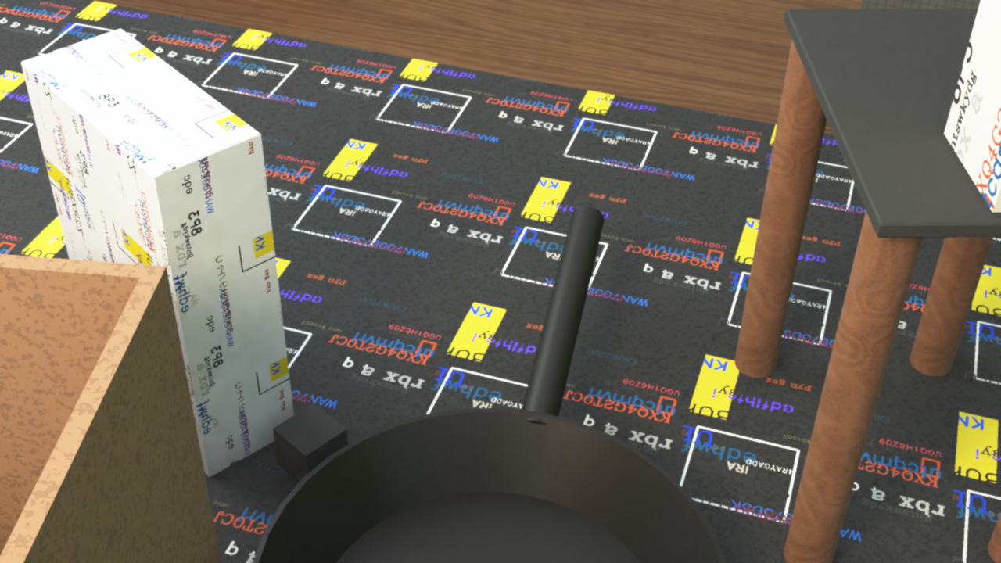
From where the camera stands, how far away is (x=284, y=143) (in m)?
1.029

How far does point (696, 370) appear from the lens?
0.830 metres

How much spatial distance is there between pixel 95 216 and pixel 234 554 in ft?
0.662

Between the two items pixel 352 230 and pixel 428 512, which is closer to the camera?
pixel 428 512

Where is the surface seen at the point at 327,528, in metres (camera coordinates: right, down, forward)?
(-0.094, 0.134, 0.698)

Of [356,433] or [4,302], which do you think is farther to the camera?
[356,433]

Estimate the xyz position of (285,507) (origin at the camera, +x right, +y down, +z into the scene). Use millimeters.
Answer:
(-113, 119, 676)

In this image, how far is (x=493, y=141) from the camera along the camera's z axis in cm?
103.7

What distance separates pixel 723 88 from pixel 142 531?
7.712 feet

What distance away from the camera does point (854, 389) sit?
616 mm

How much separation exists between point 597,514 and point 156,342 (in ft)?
0.946

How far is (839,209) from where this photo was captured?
38.22 inches

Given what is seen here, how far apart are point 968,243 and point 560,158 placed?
352 millimetres

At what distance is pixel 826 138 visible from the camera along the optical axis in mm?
1048

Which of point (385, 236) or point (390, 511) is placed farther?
point (385, 236)

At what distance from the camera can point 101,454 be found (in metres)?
0.492

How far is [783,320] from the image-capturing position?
2.628 feet

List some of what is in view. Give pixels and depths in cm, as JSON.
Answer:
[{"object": "box", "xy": [177, 212], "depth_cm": 63.7}]
